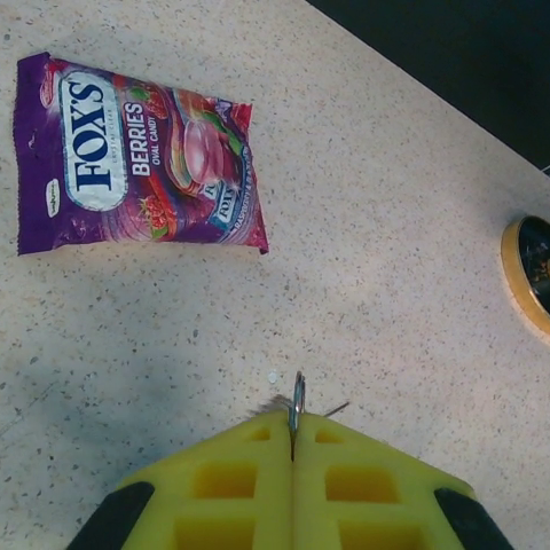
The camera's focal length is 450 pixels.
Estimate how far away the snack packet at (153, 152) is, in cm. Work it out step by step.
True span ≈ 15.6 cm
Opposite edges: (16, 153), (250, 152)
Apparent span = √((250 − 16)² + (153 − 152)²) = 234 px
Depth = focal length × true span / apparent span = 450 × 15.6 / 234 = 30.0 cm
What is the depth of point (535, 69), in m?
0.54
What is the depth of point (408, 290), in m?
0.42
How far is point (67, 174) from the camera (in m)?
0.26
